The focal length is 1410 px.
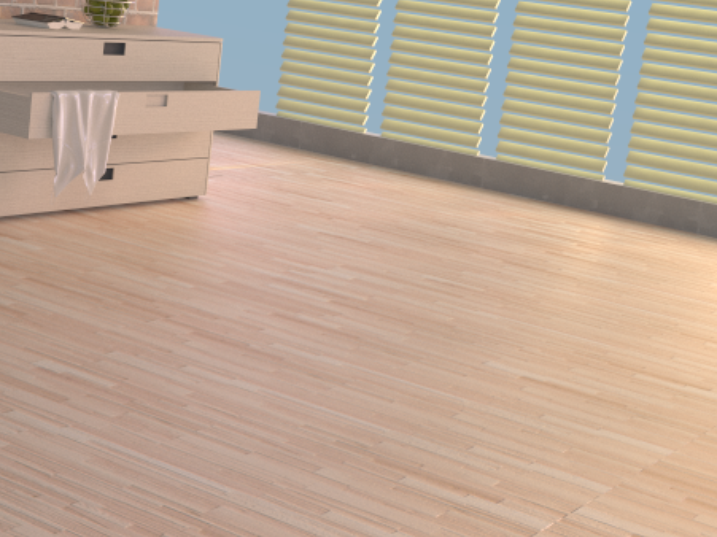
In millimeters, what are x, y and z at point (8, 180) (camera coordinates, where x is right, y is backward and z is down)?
(-1112, -4485, -282)

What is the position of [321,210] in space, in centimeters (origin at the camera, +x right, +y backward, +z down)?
(-14, -542, -22)

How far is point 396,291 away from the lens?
13.8ft

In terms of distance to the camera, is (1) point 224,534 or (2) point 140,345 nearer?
(1) point 224,534

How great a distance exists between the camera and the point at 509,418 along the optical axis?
123 inches

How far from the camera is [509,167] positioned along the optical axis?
642cm

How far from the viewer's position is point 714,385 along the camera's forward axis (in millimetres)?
3615

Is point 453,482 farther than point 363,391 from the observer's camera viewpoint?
No

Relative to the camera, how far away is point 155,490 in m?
2.49

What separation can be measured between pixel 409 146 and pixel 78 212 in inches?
89.3

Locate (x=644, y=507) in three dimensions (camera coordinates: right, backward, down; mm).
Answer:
(543, -2694, 452)

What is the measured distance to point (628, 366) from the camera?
3.70 meters

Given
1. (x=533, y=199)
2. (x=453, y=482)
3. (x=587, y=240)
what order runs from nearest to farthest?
(x=453, y=482) < (x=587, y=240) < (x=533, y=199)

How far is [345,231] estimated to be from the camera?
16.6ft

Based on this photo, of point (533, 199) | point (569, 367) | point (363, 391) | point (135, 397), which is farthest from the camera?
point (533, 199)

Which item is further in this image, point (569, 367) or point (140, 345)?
point (569, 367)

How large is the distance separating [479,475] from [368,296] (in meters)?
1.41

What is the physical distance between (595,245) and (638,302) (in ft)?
3.07

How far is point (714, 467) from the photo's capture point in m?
2.97

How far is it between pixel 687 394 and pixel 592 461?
67cm

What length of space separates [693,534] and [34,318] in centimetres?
169

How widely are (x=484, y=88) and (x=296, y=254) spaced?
222 cm

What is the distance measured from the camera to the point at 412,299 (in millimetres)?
4141
